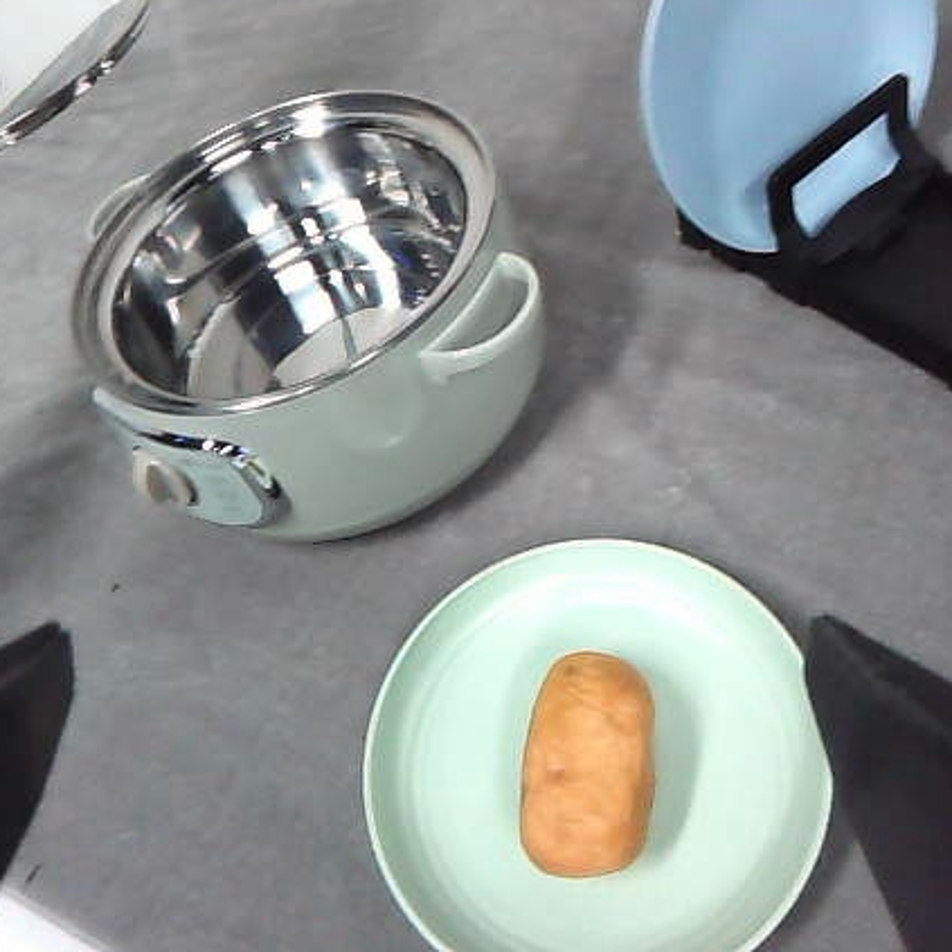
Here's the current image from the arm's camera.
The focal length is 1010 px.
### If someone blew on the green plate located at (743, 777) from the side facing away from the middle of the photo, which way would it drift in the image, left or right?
left

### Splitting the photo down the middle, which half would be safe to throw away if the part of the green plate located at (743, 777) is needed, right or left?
left

